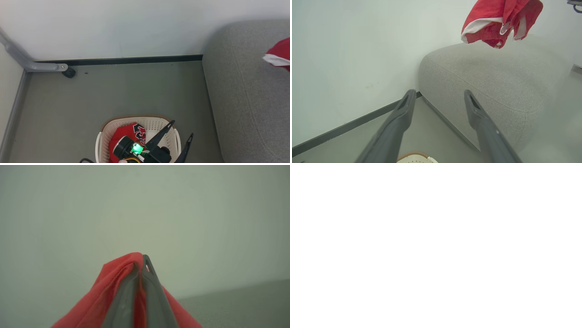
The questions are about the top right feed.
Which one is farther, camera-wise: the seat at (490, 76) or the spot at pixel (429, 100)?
The spot at pixel (429, 100).
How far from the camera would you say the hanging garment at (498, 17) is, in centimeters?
31.8 cm.
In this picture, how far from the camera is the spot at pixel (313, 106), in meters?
0.467 m.
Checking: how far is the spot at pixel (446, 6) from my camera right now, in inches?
25.4 in.
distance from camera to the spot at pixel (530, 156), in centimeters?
51.9 cm.
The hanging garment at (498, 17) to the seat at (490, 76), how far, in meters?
0.200 m.
